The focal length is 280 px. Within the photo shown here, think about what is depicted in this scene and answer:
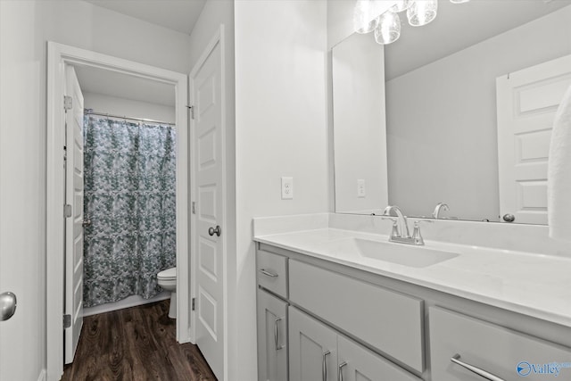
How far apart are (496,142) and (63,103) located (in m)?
2.41

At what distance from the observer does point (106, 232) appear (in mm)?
2869

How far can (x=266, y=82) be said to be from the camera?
1.56m

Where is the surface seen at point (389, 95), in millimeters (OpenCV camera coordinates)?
(545, -501, 1453)

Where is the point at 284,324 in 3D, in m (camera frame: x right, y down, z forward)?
(-0.01, 0.59, 1.22)

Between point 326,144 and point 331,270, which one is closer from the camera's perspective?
point 331,270

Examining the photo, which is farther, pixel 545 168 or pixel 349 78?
pixel 349 78

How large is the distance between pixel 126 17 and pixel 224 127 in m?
1.38

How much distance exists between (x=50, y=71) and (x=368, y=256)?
2186 millimetres

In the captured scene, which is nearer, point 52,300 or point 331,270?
point 331,270

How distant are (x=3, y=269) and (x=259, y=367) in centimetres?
115

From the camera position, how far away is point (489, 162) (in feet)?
3.49

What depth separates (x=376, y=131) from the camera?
1533 mm

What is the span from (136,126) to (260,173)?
2313mm

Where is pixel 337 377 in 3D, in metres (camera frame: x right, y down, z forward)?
(0.18, 0.63, 0.93)

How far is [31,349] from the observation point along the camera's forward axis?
53.9 inches

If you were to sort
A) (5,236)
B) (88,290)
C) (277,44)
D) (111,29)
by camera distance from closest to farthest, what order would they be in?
1. (5,236)
2. (277,44)
3. (111,29)
4. (88,290)

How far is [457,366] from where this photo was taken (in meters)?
0.62

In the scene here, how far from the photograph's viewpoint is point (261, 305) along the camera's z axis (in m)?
1.41

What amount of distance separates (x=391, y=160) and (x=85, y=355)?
8.02 ft

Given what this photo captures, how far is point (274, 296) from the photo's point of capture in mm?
1309

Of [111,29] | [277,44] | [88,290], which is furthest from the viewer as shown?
[88,290]

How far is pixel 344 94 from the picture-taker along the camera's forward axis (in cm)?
172
